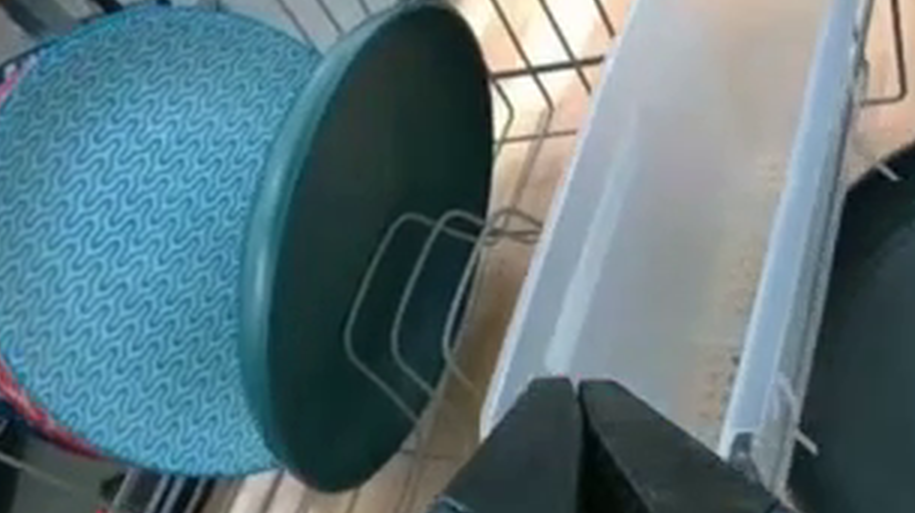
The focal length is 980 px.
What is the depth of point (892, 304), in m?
0.360
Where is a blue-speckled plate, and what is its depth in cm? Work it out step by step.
Position in the image: (136, 121)
Opposite edges: (108, 453), (155, 8)
Apparent size = √((155 − 108)² + (453 − 8)²) = 447 px
True size ≈ 19.5 cm
Depth = focal length × true size ÷ apparent size = 980 × 19.5 ÷ 447 = 42.8 cm
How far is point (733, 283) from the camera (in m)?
0.338
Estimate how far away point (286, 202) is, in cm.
29.9
